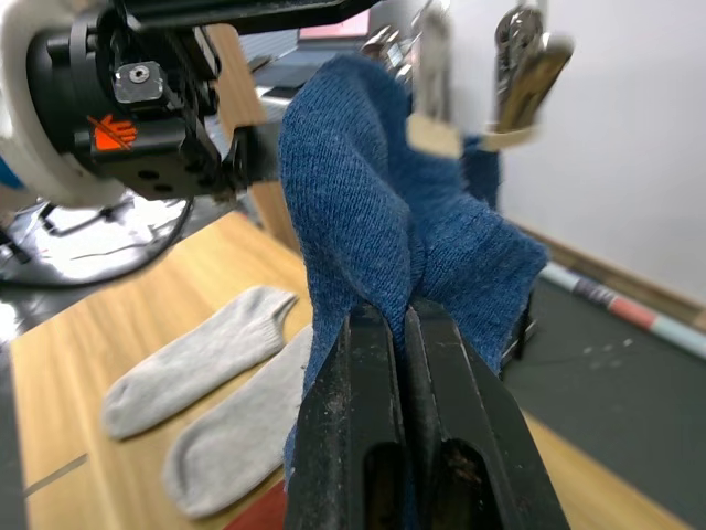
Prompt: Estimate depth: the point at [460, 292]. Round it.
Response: 11 cm

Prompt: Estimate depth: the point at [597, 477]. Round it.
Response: 25 cm

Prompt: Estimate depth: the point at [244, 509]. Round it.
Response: 28 cm

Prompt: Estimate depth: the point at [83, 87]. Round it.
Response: 12 cm

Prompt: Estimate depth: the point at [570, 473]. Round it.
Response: 25 cm

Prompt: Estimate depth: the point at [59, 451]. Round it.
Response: 36 cm

